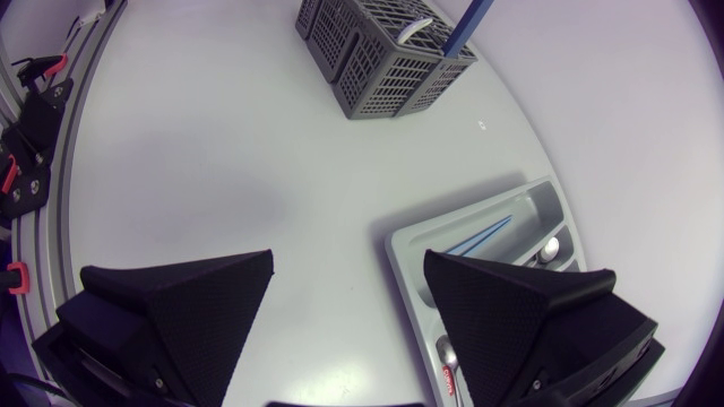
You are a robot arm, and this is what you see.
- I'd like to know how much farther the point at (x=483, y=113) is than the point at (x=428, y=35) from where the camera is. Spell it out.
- Twenty-one centimetres
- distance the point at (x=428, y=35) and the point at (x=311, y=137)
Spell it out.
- Seventeen centimetres
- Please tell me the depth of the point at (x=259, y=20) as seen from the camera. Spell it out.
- Thirty-two centimetres
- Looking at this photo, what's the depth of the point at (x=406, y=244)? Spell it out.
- Twenty-two centimetres
